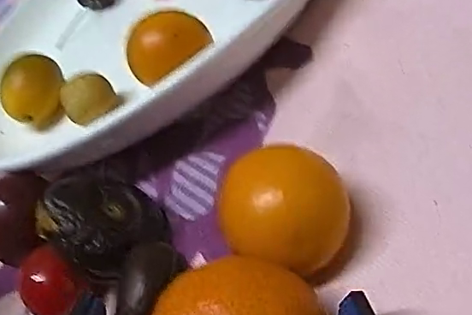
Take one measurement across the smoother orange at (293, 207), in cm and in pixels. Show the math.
Physical size ~ 3.7 cm
Endpoints: (222, 184), (349, 226)
Size in the image = sqrt((349 - 222)**2 + (226 - 184)**2) = 134 px
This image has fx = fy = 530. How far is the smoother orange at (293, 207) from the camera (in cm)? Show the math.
Depth = focal length * physical size / size in the image = 530 * 3.7 / 134 = 14.6 cm
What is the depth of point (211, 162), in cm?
20.2
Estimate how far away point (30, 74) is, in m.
0.259
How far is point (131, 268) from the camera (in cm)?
14.6
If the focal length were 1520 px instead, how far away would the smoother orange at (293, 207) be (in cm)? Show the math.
Depth = focal length * physical size / size in the image = 1520 * 3.7 / 134 = 42.0 cm
